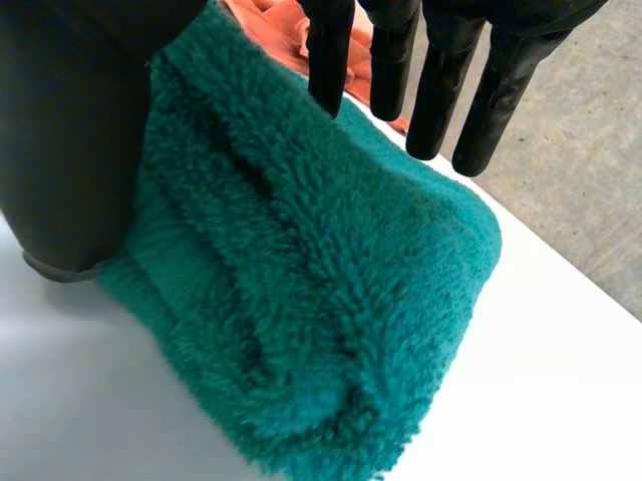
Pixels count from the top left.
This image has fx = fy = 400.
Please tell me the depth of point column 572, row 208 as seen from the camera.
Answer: Roughly 23.1in from the viewpoint.
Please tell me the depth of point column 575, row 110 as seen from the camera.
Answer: Roughly 23.3in from the viewpoint.
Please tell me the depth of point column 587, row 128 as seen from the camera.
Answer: Roughly 22.8in from the viewpoint.
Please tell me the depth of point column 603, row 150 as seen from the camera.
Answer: Roughly 22.3in from the viewpoint.
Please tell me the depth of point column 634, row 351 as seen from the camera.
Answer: Roughly 14.0in from the viewpoint.
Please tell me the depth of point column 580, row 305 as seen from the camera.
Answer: Roughly 15.0in from the viewpoint.
